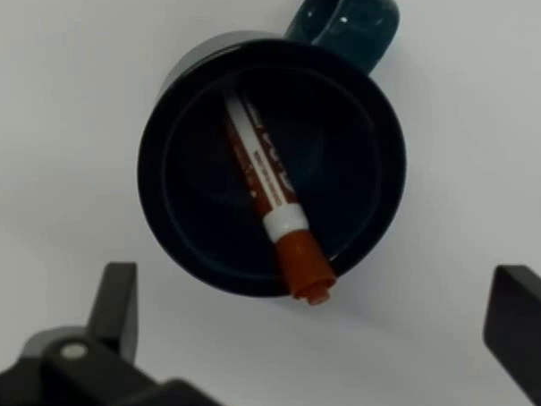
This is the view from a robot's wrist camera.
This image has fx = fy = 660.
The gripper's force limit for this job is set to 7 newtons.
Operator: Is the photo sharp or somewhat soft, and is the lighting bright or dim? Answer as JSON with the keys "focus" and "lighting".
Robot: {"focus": "somewhat soft", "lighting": "dim"}
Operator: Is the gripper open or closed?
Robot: Open
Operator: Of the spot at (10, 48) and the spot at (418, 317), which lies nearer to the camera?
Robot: The spot at (10, 48)
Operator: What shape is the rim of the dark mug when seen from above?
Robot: Round, like a circle
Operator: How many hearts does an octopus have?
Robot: Three hearts
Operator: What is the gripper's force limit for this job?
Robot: The gripper's force limit is 7 newtons.
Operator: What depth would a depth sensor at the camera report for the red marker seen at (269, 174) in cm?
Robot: 27.2cm
